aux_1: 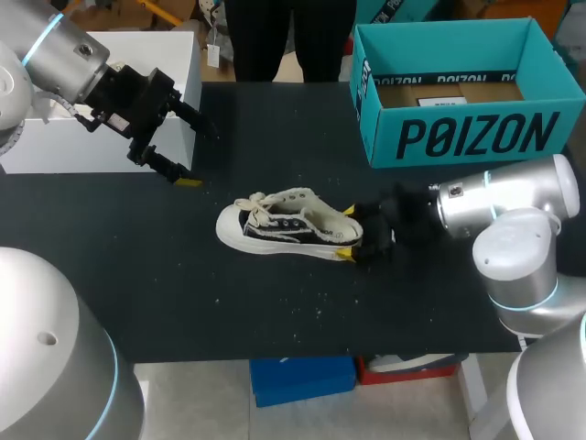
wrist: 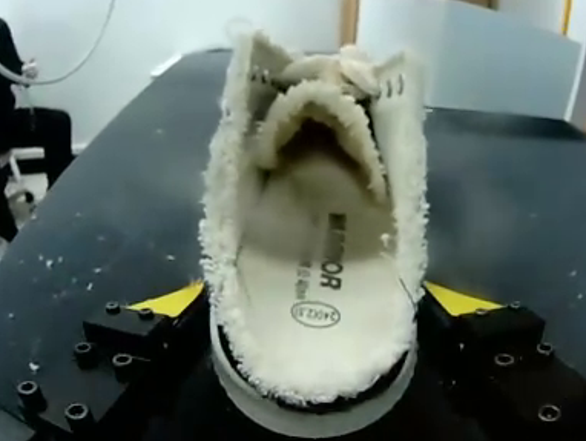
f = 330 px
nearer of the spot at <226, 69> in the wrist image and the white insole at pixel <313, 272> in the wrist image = The white insole at pixel <313, 272> in the wrist image.
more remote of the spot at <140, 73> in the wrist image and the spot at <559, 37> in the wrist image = The spot at <140, 73> in the wrist image.
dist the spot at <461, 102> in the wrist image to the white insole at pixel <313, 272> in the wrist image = 36.1 cm.
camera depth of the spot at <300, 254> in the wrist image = 13.3 cm.
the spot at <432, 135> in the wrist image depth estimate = 29.6 cm.
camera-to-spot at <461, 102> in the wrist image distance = 36.3 cm.
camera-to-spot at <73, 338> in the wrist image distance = 11.5 cm.
